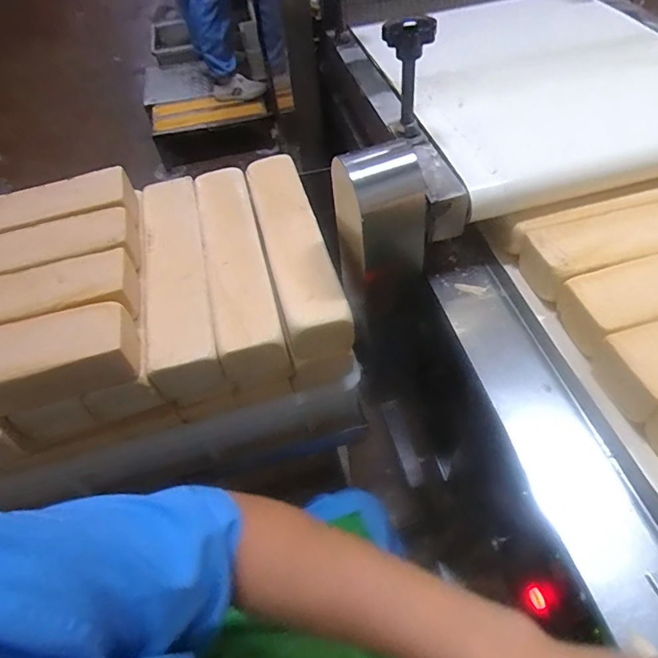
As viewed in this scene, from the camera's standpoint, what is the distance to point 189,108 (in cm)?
217.3

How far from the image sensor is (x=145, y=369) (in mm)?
527

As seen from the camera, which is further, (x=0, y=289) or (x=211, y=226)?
(x=211, y=226)

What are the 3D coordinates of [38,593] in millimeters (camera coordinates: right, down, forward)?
(-132, 121, 219)

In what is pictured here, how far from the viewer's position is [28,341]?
493 millimetres

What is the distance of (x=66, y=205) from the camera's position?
0.631 meters

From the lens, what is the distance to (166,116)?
210.6 centimetres

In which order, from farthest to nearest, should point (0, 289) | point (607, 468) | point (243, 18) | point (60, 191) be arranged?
1. point (243, 18)
2. point (60, 191)
3. point (0, 289)
4. point (607, 468)

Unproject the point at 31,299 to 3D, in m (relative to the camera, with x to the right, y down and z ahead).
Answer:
(-0.330, -0.033, 0.532)

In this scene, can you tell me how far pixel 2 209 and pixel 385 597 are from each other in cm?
66.0

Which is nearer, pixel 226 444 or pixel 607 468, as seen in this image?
pixel 607 468

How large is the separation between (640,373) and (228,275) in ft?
1.513

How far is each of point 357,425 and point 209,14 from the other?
203.2 cm

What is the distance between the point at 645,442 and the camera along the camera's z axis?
44.6cm

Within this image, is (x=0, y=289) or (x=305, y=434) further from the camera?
(x=305, y=434)

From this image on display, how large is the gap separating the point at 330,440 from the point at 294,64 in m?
0.792

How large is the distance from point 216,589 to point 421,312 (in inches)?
17.66

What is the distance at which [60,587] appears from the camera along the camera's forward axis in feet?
0.747

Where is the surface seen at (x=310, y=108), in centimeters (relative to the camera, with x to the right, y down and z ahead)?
(-4.4, -53.1, 115.3)

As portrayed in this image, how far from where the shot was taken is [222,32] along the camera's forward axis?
2.217m

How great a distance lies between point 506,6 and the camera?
0.868 meters

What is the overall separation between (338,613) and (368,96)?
2.044ft

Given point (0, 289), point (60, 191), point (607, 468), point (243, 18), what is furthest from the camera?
point (243, 18)
